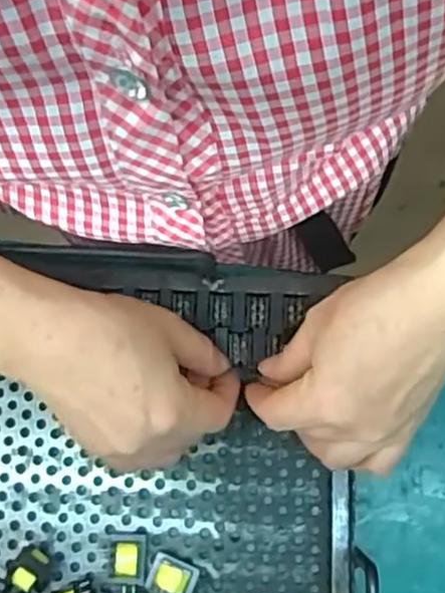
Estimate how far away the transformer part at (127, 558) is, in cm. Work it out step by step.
Edge pixels: (129, 534), (129, 583)
Real size ≈ 2.6 cm
Size in the image = 583 - 534 = 49 px
Focal length ≈ 680 px
Depth = focal length · real size / size in the image = 680 · 2.6 / 49 = 36.1 cm
